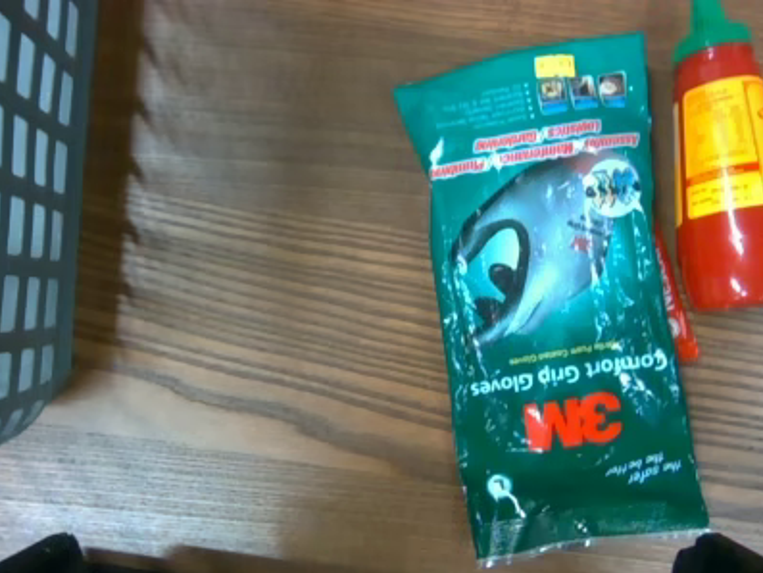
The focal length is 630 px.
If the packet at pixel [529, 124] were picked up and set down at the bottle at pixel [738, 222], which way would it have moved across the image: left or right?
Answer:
right
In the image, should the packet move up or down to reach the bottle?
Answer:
down
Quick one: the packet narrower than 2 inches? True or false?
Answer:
false
